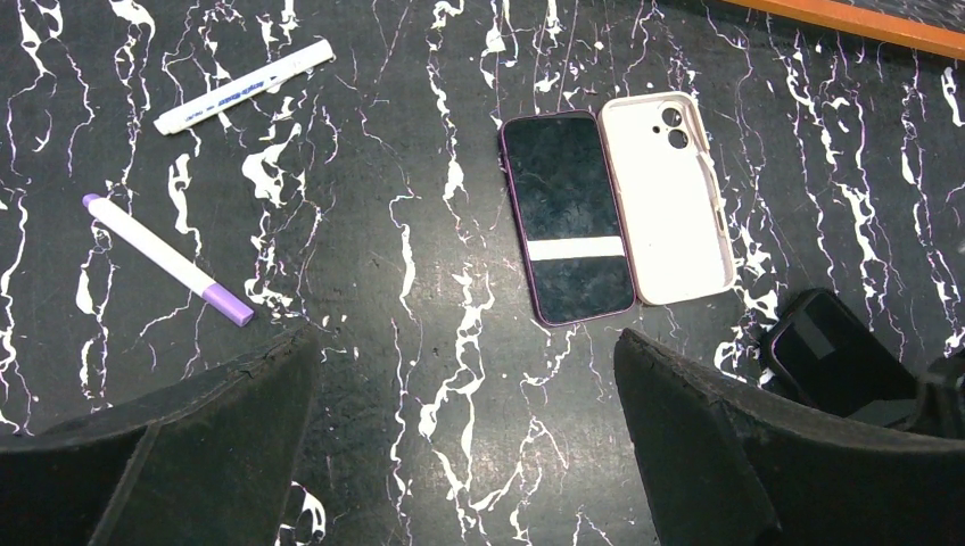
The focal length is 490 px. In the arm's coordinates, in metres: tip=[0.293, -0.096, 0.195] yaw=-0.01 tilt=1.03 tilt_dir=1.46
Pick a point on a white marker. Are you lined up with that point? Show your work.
White marker: pixel (272, 74)
Spot straight below the gripper: (428, 343)
Offset right in the image ≈ -0.107 m
Offset up in the image ≈ 0.177 m
Image right, in the arm's axes = (cos(yaw), sin(yaw)) = (cos(-0.01), sin(-0.01)) = (1.000, -0.010)
Image up, in the arm's axes = (-sin(yaw), cos(yaw)) = (0.010, 1.000)
Move = offset right × image right + offset up × image up = -0.107 × (1.000, -0.010) + 0.177 × (0.010, 1.000) = (-0.105, 0.178) m
New position = tip + move = (0.293, -0.096) + (-0.105, 0.178) = (0.188, 0.082) m
Length of the move = √((-0.105)² + 0.178²) = 0.207 m
Lined up (within 0.02 m)? 0.207 ≥ 0.02, so no
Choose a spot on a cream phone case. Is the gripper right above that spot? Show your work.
Cream phone case: pixel (651, 125)
Spot straight below the gripper: (428, 343)
Offset right in the image ≈ 0.161 m
Offset up in the image ≈ 0.160 m
Image right, in the arm's axes = (cos(yaw), sin(yaw)) = (cos(-0.01), sin(-0.01)) = (1.000, -0.010)
Image up, in the arm's axes = (-sin(yaw), cos(yaw)) = (0.010, 1.000)
Move = offset right × image right + offset up × image up = 0.161 × (1.000, -0.010) + 0.160 × (0.010, 1.000) = (0.163, 0.158) m
New position = tip + move = (0.293, -0.096) + (0.163, 0.158) = (0.456, 0.062) m
Length of the move = √(0.163² + 0.158²) = 0.227 m
Lined up (within 0.02 m)? 0.227 ≥ 0.02, so no
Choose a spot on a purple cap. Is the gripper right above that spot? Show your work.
Purple cap: pixel (232, 307)
Spot straight below the gripper: (428, 343)
Offset right in the image ≈ -0.121 m
Offset up in the image ≈ 0.022 m
Image right, in the arm's axes = (cos(yaw), sin(yaw)) = (cos(-0.01), sin(-0.01)) = (1.000, -0.010)
Image up, in the arm's axes = (-sin(yaw), cos(yaw)) = (0.010, 1.000)
Move = offset right × image right + offset up × image up = -0.121 × (1.000, -0.010) + 0.022 × (0.010, 1.000) = (-0.121, 0.023) m
New position = tip + move = (0.293, -0.096) + (-0.121, 0.023) = (0.172, -0.073) m
Length of the move = √((-0.121)² + 0.023²) = 0.123 m
Lined up (within 0.02 m)? 0.123 ≥ 0.02, so no
